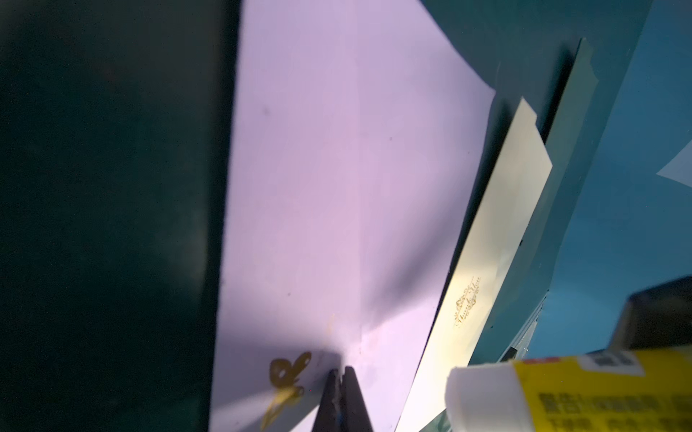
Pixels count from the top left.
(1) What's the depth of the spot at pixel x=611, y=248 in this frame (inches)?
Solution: 16.4 inches
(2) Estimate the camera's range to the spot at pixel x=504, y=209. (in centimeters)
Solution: 16.1 centimeters
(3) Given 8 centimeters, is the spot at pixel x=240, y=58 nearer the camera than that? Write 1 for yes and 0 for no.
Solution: 1
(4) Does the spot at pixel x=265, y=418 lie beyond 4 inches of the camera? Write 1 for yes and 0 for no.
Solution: 0
